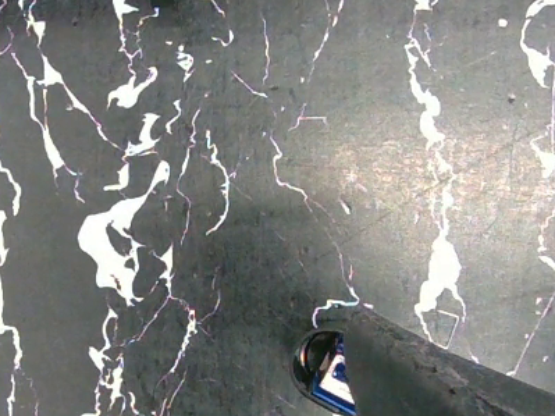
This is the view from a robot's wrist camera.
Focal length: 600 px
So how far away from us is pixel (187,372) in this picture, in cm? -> About 23.4 centimetres.
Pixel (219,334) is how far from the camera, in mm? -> About 233 millimetres.
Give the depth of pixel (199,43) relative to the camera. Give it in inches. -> About 9.3 inches.
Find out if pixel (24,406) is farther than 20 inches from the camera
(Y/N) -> N.
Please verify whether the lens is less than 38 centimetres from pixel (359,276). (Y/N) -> Y.
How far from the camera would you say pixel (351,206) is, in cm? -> About 23.2 centimetres.
